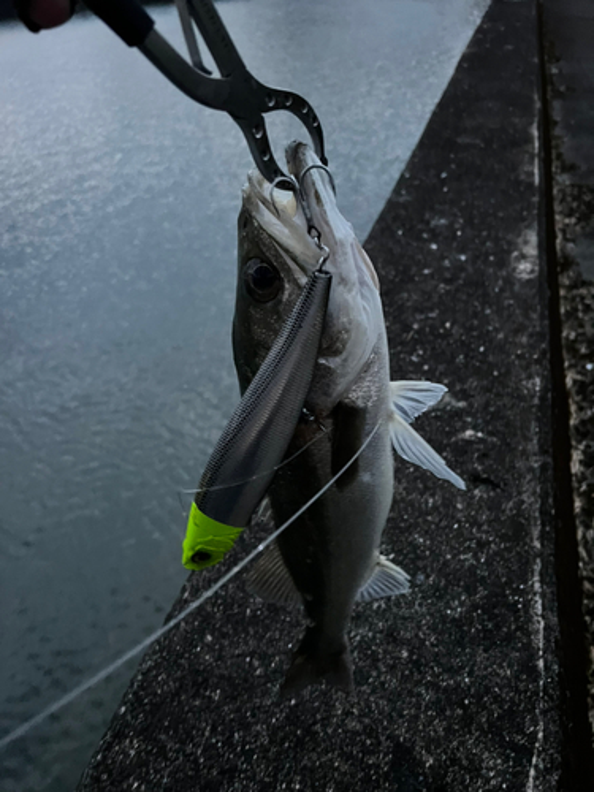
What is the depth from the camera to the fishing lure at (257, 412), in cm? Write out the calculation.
Edge pixels: (330, 274), (184, 566)
True size across the view ≈ 13.3 cm
Apparent size = √((330 - 184)² + (566 - 274)²) = 326 px
Focal length ≈ 600 px
Depth = focal length × true size / apparent size = 600 × 13.3 / 326 = 24.5 cm
